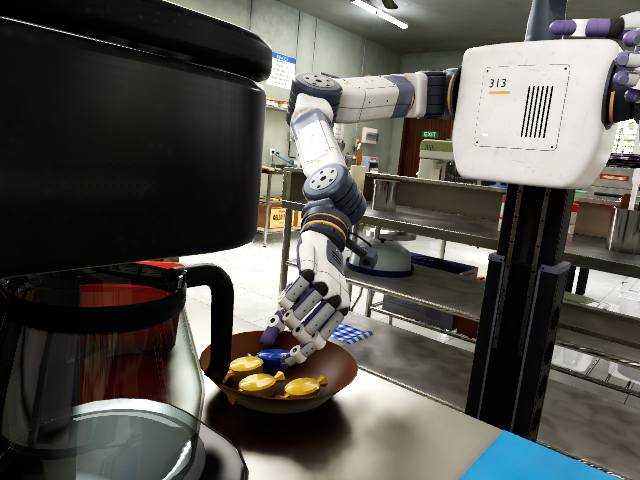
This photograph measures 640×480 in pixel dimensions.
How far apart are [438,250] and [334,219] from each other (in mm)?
6046

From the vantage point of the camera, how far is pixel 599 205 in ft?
6.80

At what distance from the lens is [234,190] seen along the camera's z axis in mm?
251

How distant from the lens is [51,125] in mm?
177

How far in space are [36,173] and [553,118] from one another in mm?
921

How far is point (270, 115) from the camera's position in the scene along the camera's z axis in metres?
6.17

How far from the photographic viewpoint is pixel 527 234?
3.711 ft

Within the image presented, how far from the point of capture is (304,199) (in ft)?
8.20

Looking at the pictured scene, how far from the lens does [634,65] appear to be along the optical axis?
0.43 m

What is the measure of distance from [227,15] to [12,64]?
5.85 m

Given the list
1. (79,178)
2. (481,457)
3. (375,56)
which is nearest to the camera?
(79,178)

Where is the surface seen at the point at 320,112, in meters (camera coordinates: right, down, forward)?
(0.001, -0.210, 0.799)

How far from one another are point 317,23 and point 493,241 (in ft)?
18.37

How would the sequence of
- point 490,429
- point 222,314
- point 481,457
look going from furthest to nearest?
1. point 490,429
2. point 481,457
3. point 222,314

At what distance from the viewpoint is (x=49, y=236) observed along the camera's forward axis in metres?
0.18

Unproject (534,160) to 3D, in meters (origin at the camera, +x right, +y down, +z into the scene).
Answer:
(0.408, -0.151, 0.924)

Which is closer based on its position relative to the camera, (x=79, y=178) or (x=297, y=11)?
(x=79, y=178)

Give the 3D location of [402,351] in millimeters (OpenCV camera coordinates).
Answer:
(408, 551, 2398)

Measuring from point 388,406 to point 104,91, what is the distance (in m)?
0.42

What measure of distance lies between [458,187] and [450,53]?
5.99 meters

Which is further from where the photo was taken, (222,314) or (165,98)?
(222,314)

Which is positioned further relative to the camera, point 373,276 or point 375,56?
point 375,56

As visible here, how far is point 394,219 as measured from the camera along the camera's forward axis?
6.649 feet
